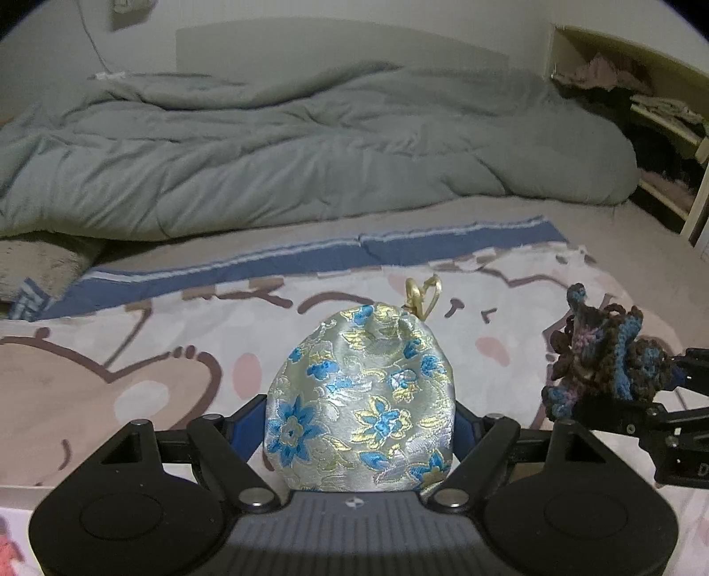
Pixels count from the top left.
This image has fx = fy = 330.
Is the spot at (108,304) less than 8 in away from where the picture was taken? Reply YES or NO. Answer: NO.
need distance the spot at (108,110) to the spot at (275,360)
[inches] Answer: 25.3
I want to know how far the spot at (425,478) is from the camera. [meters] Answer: 0.107
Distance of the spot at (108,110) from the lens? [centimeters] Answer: 42.1
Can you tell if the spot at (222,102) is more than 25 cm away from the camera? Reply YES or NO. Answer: YES.
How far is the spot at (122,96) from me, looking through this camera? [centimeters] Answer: 44.1
